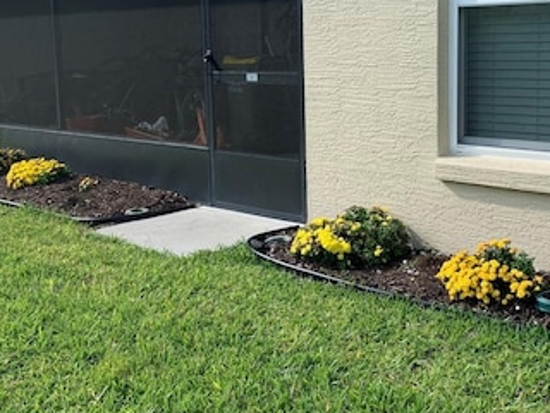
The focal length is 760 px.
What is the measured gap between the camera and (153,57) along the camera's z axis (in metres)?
6.51

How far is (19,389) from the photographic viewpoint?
3.10 meters

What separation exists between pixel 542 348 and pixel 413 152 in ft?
5.47

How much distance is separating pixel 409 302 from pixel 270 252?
1.20m

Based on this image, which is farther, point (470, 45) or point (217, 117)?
point (217, 117)

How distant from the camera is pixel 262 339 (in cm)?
351

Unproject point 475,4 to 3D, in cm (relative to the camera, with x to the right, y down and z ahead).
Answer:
(116, -117, 431)

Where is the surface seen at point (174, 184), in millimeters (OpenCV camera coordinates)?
(-864, -190, 6565)

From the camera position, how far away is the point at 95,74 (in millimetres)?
7166

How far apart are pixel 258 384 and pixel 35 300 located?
161 centimetres

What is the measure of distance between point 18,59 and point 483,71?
5407 mm

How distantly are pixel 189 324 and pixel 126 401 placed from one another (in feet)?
2.56

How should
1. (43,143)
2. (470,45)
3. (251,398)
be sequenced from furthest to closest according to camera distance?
1. (43,143)
2. (470,45)
3. (251,398)

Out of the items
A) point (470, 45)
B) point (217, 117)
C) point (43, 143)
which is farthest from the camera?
point (43, 143)

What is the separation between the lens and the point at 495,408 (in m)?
2.82

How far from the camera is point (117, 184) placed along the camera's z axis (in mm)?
6905

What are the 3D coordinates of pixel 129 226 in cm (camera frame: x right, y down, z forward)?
(-109, 14, 576)

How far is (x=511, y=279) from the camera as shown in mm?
3793

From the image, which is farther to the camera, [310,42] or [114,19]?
[114,19]

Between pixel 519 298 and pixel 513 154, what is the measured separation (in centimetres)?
98

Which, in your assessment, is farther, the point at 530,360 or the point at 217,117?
the point at 217,117

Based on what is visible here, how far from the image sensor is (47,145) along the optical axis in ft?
25.9

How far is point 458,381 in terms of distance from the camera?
10.0 ft
